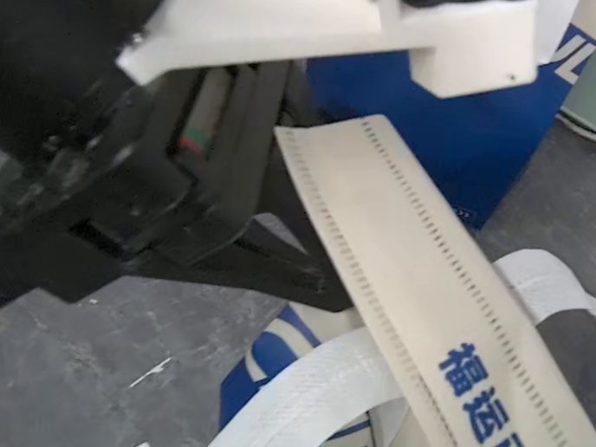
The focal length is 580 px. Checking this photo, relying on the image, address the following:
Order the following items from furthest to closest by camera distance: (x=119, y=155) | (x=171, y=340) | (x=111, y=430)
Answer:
(x=171, y=340) → (x=111, y=430) → (x=119, y=155)

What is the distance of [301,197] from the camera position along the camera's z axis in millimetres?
163

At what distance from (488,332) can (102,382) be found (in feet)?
1.019

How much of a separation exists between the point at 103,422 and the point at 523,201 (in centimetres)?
35.1

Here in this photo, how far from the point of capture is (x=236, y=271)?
0.651 ft

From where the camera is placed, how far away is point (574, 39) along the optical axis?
1.121 feet

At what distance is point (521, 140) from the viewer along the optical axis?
0.389m

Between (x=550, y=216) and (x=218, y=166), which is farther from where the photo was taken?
(x=550, y=216)

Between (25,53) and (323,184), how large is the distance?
0.218 ft

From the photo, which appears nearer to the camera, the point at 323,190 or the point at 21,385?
the point at 323,190

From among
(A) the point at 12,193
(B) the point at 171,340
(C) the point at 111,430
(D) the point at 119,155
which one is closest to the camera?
(D) the point at 119,155

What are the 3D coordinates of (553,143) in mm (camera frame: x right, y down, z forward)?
(253, -77, 541)

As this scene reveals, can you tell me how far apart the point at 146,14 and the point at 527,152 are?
0.313 m

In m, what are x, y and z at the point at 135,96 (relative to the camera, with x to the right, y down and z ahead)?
(-0.031, -0.025, 0.141)

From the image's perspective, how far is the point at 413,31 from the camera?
0.417 ft

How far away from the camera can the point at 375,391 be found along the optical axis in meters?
0.160

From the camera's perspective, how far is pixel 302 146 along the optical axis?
0.557 feet

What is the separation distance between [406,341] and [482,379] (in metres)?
0.020

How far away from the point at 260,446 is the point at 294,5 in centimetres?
10.6

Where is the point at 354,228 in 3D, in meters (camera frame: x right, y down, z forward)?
(0.016, 0.001, 0.155)

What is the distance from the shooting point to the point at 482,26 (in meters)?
0.125

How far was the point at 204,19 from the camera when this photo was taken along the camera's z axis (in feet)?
0.460

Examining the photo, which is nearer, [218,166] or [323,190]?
[218,166]
